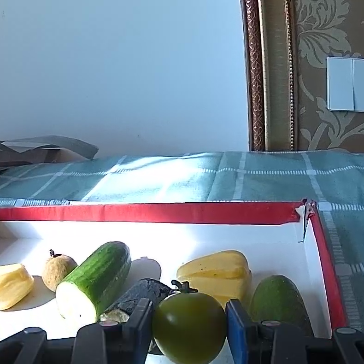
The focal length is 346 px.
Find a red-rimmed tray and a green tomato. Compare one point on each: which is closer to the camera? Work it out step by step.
Red-rimmed tray: at (142, 211), depth ≈ 29.8 cm
Green tomato: at (189, 329), depth ≈ 12.4 cm
Compare the depths: 12.4 < 29.8
Answer: green tomato
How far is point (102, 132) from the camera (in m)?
0.68
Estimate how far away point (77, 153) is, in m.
0.55
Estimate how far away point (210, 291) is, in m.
0.20
